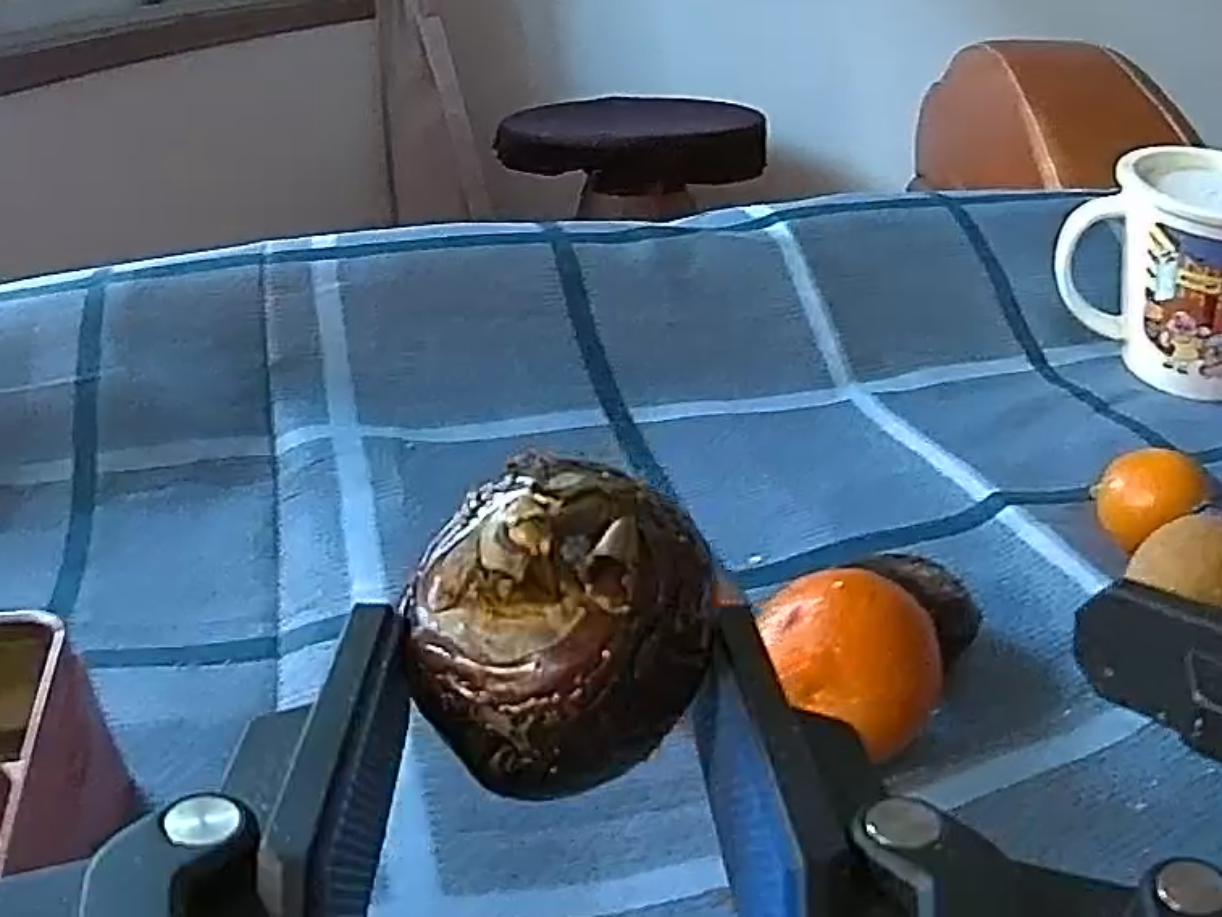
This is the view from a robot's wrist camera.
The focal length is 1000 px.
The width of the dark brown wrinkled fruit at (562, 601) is 1.3 inches.
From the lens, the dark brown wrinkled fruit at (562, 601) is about 4.1 inches away.
